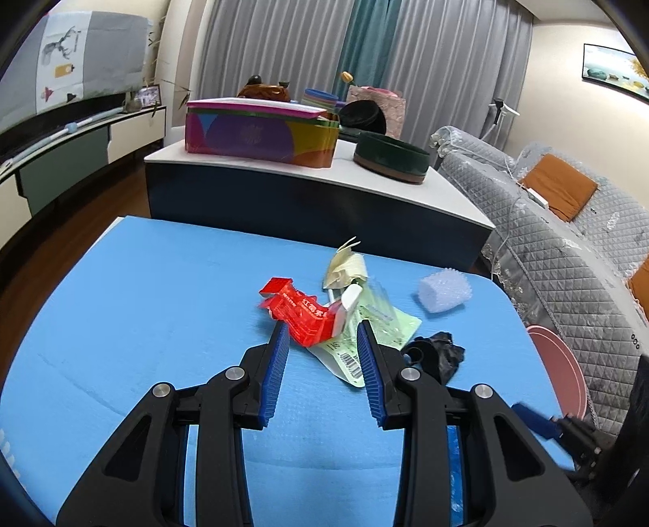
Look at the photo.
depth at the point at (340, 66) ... 1545 millimeters
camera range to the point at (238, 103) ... 277 millimeters
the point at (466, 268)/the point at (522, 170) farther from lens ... The point at (522, 170)
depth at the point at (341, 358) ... 222 millimeters
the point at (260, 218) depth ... 358 millimeters
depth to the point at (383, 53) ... 1443 millimeters
